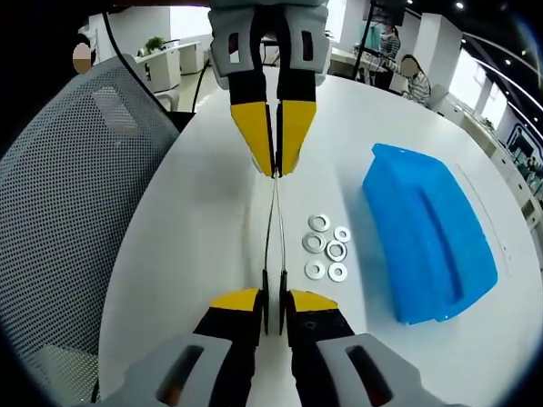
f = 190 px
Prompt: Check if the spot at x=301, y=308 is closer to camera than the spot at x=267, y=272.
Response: yes

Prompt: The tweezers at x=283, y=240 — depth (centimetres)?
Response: about 15.2 centimetres

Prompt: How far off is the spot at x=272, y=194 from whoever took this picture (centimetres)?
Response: about 18.1 centimetres

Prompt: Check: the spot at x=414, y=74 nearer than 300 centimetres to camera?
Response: yes

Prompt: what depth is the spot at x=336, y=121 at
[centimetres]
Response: about 29.9 centimetres

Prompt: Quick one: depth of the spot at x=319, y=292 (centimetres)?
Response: about 12.6 centimetres

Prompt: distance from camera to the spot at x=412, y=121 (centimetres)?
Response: about 38.8 centimetres

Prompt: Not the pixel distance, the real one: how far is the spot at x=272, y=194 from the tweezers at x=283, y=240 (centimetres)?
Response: about 4.8 centimetres

